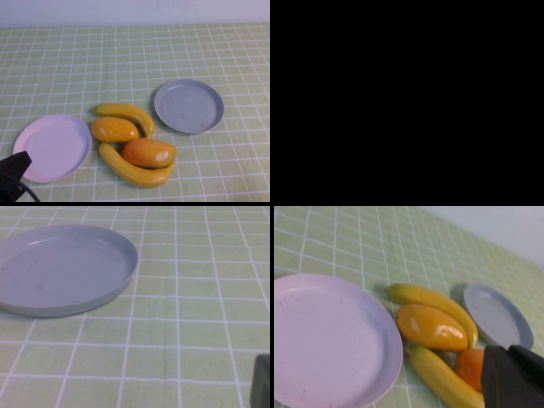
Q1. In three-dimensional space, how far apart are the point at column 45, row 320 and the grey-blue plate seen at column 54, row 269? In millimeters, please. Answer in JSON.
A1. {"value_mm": 94}

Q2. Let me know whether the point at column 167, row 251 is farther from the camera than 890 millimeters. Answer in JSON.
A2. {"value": false}

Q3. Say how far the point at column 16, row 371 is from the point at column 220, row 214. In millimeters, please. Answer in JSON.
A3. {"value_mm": 413}

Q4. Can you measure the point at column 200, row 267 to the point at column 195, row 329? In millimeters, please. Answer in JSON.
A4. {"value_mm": 118}

